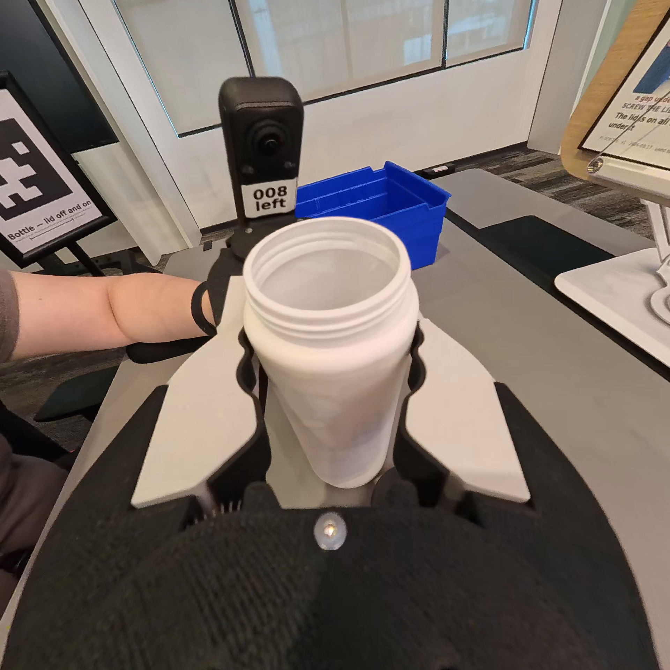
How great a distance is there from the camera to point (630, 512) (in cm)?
19.1

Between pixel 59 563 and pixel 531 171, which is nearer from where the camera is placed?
pixel 59 563

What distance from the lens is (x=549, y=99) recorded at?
2.487m

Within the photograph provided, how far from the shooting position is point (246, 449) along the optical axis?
0.069 metres

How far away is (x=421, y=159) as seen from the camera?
8.889ft

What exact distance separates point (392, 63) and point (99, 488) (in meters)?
3.170

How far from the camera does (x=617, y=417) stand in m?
0.235

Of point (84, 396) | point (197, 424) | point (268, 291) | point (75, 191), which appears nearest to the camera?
point (197, 424)

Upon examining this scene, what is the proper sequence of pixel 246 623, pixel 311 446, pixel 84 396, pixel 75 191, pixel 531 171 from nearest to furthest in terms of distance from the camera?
1. pixel 246 623
2. pixel 311 446
3. pixel 84 396
4. pixel 75 191
5. pixel 531 171

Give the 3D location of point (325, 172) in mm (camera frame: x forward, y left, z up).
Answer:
(2608, 86, 1504)

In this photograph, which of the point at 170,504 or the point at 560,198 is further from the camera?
the point at 560,198

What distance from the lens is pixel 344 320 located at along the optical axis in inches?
3.46

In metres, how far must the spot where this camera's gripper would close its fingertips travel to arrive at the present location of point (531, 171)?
3.139

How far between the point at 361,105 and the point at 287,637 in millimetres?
3035

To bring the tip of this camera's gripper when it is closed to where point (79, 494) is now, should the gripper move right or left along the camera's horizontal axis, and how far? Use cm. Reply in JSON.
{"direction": "left", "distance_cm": 5.3}

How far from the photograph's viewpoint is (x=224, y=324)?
0.153 meters

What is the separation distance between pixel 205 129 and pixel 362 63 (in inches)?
53.43

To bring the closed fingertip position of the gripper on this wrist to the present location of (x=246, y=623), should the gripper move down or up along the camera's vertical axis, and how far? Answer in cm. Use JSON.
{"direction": "down", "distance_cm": 4.7}

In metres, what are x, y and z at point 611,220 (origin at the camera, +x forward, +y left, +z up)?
(1.672, -1.647, 0.680)

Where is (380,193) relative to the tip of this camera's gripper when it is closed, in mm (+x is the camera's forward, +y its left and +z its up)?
(386, -88, 261)

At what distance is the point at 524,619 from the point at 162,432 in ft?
0.264

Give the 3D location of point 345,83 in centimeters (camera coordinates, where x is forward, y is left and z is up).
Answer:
(228.2, -8.6, 204.1)

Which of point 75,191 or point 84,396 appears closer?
point 84,396

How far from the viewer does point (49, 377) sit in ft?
5.324

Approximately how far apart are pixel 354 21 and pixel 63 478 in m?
3.063

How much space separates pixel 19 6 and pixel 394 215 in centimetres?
135.1

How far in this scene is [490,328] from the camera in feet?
1.070
